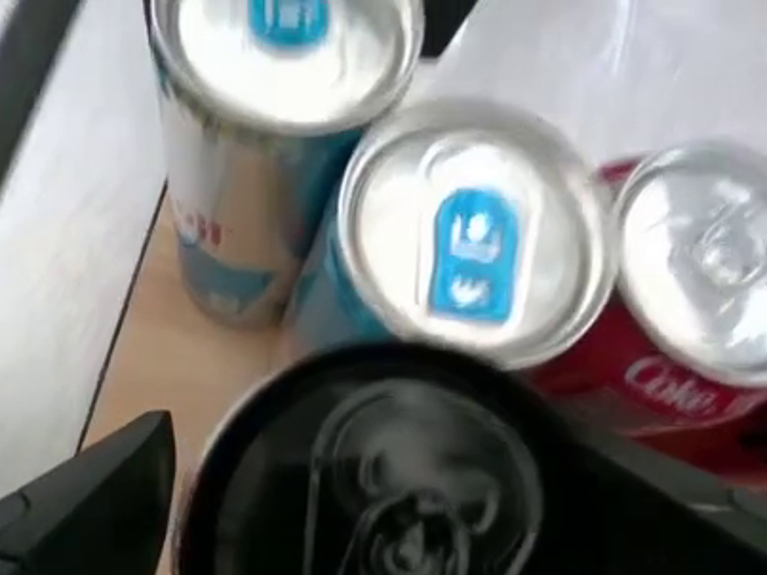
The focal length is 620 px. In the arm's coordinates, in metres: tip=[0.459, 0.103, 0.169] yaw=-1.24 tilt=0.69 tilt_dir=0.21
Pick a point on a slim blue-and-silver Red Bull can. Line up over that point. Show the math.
Slim blue-and-silver Red Bull can: at (282, 69)
Going straight down, the gripper lands at: (352, 447)
Error right in the picture ~ -0.015 m
Error up in the picture ~ 0.068 m
Picture right, in the arm's axes = (cos(yaw), sin(yaw)) = (cos(-1.24), sin(-1.24)) = (0.325, -0.946)
Picture up, in the arm's axes = (-sin(yaw), cos(yaw)) = (0.946, 0.325)
Move = error right * picture right + error up * picture up = -0.015 * (0.325, -0.946) + 0.068 * (0.946, 0.325) = (0.059, 0.036) m
New position = tip + move = (0.459, 0.103) + (0.059, 0.036) = (0.518, 0.139) m
Distance to move = sqrt(0.059**2 + 0.036**2) = 0.069 m
Already lined up (within 0.02 m)? 0.069 >= 0.02, so no
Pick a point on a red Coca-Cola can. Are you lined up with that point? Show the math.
Red Coca-Cola can: at (722, 322)
Going straight down, the gripper lands at: (352, 447)
Error right in the picture ~ 0.077 m
Error up in the picture ~ 0.027 m
Picture right, in the arm's axes = (cos(yaw), sin(yaw)) = (cos(-1.24), sin(-1.24)) = (0.325, -0.946)
Picture up, in the arm's axes = (-sin(yaw), cos(yaw)) = (0.946, 0.325)
Move = error right * picture right + error up * picture up = 0.077 * (0.325, -0.946) + 0.027 * (0.946, 0.325) = (0.051, -0.064) m
New position = tip + move = (0.459, 0.103) + (0.051, -0.064) = (0.510, 0.039) m
Distance to move = sqrt(0.051**2 + (-0.064)**2) = 0.082 m
Lined up (within 0.02 m)? 0.082 >= 0.02, so no
